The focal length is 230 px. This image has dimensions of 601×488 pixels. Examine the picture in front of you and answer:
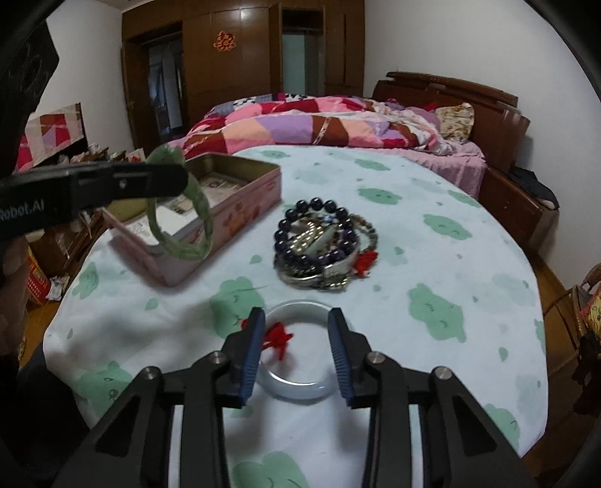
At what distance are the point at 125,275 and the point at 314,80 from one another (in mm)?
3820

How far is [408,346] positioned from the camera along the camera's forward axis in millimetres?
141

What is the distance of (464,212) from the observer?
0.27 metres

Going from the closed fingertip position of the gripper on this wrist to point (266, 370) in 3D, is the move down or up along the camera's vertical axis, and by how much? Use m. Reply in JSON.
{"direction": "down", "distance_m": 0.033}

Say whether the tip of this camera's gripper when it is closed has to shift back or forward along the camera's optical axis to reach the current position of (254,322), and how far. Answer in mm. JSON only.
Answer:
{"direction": "back", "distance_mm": 26}

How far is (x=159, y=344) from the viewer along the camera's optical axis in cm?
13.8

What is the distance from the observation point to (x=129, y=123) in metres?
2.24

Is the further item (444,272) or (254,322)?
(444,272)

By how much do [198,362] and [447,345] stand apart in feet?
0.54

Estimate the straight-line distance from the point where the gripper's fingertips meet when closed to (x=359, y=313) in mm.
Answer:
64

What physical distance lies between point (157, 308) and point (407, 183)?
0.39 metres

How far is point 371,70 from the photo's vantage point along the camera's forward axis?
2.42 m

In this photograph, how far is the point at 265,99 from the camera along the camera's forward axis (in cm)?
175.2

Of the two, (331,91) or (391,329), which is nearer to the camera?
(391,329)

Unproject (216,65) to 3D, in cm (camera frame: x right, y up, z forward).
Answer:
(-103.9, 258.9, 218.9)

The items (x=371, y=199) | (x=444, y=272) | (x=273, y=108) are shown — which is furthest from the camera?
(x=273, y=108)

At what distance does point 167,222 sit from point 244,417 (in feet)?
0.80

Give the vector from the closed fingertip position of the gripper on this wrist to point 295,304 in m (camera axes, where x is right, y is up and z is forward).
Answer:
(0.000, 0.001, 0.037)

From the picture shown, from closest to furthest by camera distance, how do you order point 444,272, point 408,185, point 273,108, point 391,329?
1. point 391,329
2. point 444,272
3. point 408,185
4. point 273,108

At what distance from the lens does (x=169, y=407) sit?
61 millimetres

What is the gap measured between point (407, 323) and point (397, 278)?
0.05 m

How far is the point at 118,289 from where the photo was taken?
0.560 ft

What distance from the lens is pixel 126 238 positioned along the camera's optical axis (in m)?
0.19

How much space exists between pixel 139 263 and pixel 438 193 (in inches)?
16.78

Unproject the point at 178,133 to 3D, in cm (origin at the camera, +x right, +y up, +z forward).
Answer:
(-227.6, 244.2, 371.2)

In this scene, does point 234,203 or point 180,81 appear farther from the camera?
point 180,81

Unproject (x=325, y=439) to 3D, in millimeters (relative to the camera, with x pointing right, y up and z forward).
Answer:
(18, -102, 98)
